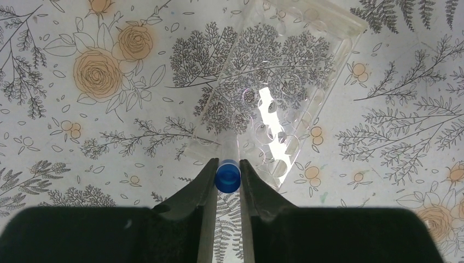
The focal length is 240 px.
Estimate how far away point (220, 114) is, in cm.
19.7
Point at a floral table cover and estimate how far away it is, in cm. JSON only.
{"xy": [105, 92], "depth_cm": 19.2}
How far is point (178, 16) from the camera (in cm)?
18.2
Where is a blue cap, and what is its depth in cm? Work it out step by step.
Pixel: (227, 172)
Edge pixels: (227, 163), (227, 193)
Size in pixels = 193 - 163 = 30 px
Physical size ≈ 1.5 cm
Distance from the camera = focal length · physical size / size in pixels = 240 · 1.5 / 30 = 12.0 cm
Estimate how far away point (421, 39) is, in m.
0.188
